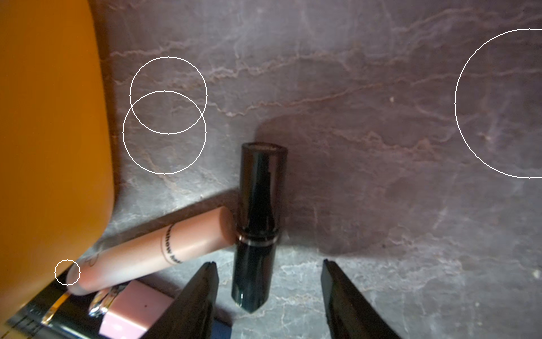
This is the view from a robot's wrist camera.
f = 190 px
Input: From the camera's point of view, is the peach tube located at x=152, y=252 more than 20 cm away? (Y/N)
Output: N
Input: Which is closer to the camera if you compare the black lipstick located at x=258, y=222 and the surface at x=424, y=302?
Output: the black lipstick located at x=258, y=222
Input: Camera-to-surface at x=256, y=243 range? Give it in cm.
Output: 8.6 cm
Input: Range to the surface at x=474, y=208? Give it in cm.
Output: 9.5 cm
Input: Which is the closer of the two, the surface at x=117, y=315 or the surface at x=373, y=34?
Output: the surface at x=373, y=34
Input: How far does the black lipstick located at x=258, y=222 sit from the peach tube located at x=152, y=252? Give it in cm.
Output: 5.6 cm
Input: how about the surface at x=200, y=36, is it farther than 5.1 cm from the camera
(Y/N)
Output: Y
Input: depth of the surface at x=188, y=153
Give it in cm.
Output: 9.6 cm
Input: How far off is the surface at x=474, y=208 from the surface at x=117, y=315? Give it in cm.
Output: 19.2 cm
